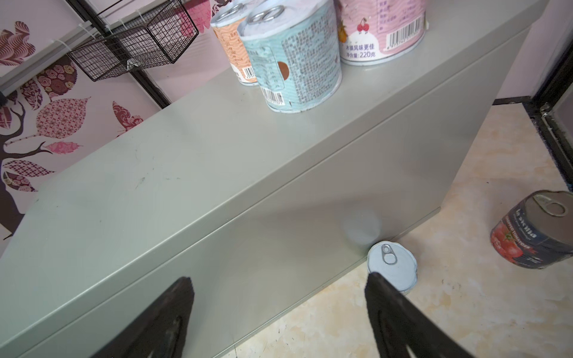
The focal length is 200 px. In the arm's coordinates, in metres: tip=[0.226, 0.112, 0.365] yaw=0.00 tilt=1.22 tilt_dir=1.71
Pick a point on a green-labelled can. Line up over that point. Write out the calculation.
Green-labelled can: pixel (392, 268)
Spot straight below the gripper: (348, 338)
Gap right in the picture ≈ 0.095 m
Gap up in the picture ≈ 0.079 m
Picture right, in the arm's axes = (cos(yaw), sin(yaw)) = (cos(0.00), sin(0.00)) = (1.000, 0.000)
Picture up, in the arm's axes = (-sin(yaw), cos(yaw)) = (0.000, 1.000)
Move = gap right × picture right + gap up × picture up = 0.095 × (1.000, 0.000) + 0.079 × (0.000, 1.000) = (0.095, 0.079) m
New position = tip + move = (0.226, 0.112) + (0.095, 0.079) = (0.321, 0.191) m
Length of the move = √(0.095² + 0.079²) = 0.124 m
Lined up before moving (within 0.02 m)? 0.124 ≥ 0.02, so no
